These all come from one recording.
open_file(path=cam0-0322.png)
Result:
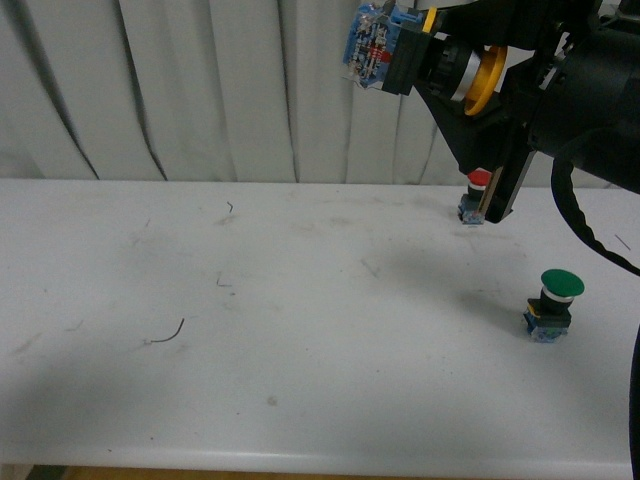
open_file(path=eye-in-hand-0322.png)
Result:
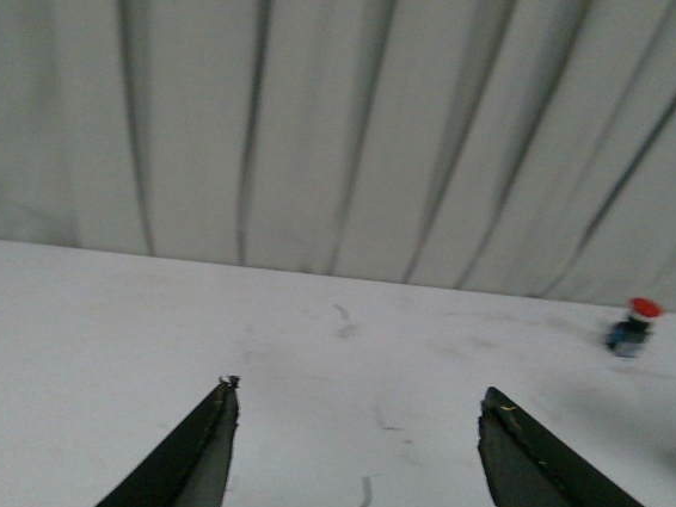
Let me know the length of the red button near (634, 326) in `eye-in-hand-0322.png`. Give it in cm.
8.2

